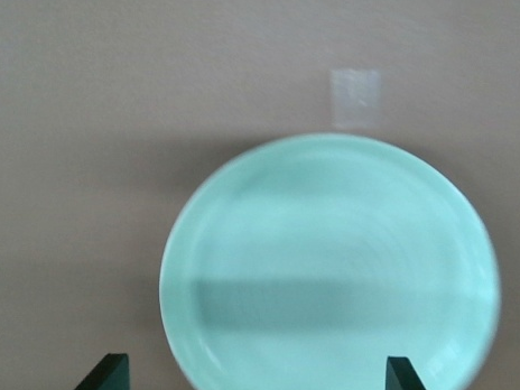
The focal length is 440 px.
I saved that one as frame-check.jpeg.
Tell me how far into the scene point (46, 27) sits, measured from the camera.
24.3 centimetres
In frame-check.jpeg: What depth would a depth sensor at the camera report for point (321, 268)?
25.4 centimetres
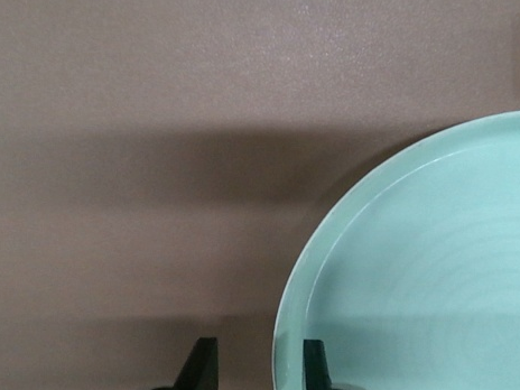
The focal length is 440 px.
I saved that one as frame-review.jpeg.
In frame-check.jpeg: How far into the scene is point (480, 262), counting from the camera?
23.1 centimetres
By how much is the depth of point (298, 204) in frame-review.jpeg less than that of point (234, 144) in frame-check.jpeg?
7.6 centimetres
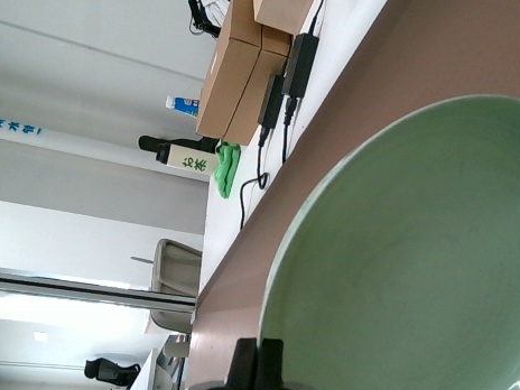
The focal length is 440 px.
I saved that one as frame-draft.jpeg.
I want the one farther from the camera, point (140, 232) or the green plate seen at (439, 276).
Point (140, 232)
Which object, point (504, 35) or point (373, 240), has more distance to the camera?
Point (504, 35)
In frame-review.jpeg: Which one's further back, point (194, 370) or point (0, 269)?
Point (0, 269)
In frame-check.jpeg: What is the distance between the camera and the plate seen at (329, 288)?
25.6 centimetres
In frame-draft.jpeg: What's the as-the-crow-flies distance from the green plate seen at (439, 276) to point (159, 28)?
266.6 centimetres
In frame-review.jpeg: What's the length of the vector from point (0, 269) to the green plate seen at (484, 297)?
20.0 centimetres
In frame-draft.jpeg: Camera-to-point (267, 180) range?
83.2 centimetres
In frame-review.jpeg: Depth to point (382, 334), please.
17.5 centimetres
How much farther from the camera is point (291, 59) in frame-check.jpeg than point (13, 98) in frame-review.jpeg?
6.2 centimetres
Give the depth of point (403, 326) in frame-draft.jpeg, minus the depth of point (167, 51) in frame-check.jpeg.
-5.6 centimetres
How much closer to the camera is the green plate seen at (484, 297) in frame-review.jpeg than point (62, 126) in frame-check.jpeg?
8.5 centimetres
